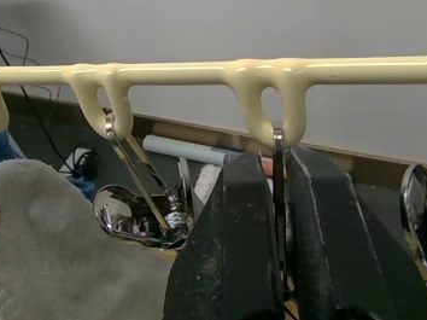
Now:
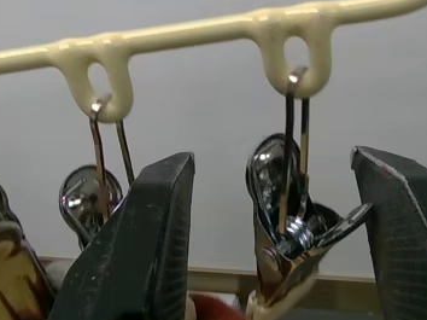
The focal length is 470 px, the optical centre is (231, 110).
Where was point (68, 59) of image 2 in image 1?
moved
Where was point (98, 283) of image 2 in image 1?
on the gripper
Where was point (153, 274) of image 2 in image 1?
on the gripper
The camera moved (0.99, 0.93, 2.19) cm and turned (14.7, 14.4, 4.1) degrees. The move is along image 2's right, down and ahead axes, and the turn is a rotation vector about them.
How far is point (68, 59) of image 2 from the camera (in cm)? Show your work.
Match in image 1: it moved, so can't triangulate
Estimated depth ≈ 11.9 cm
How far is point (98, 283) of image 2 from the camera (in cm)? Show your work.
Match in image 1: it moves with the camera, so can't triangulate
Estimated depth ≈ 6.3 cm
